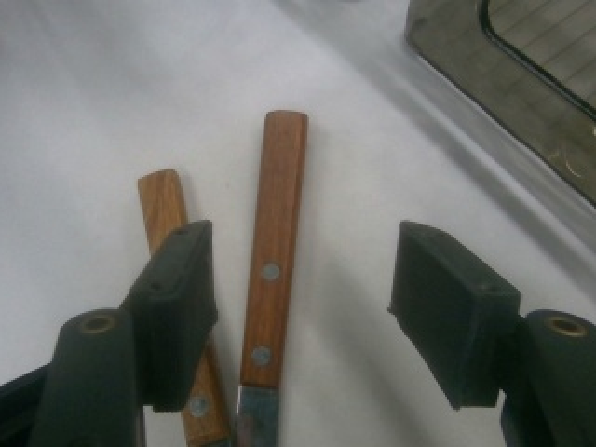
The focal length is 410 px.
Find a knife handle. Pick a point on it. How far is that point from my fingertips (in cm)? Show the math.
Where the fingertips would meet: at (299, 247), depth: about 11.2 cm
Knife handle: at (284, 135), depth: about 14.9 cm
Ahead = object depth - fingertip depth = 14.9 - 11.2 = 3.7 cm
Right of the fingertips: about -0.3 cm
Down from the fingertips: about -3.9 cm
Distance = sqrt(ahead^2 + right^2 + down^2) = sqrt(3.7^2 + (-0.3)^2 + (-3.9)^2) = 5.4 cm
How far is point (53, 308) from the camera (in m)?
0.157
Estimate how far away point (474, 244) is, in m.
0.140
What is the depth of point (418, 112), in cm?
16.0
